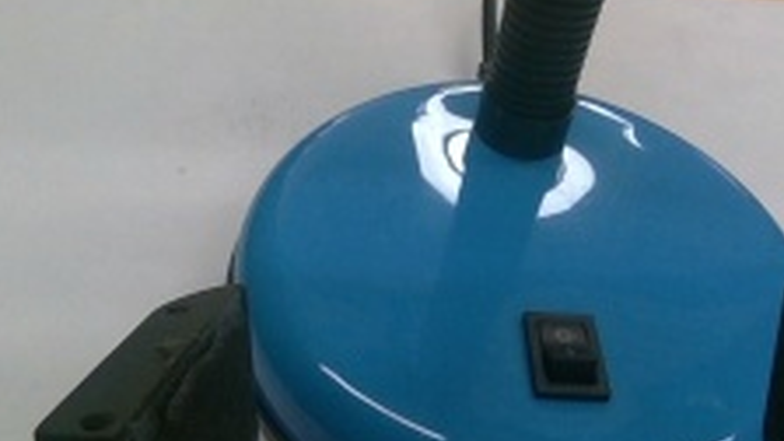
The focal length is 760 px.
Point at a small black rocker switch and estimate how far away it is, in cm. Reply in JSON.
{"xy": [565, 355], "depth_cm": 15.2}
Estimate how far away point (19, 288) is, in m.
0.178
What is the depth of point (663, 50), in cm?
28.6
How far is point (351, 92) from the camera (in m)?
0.246
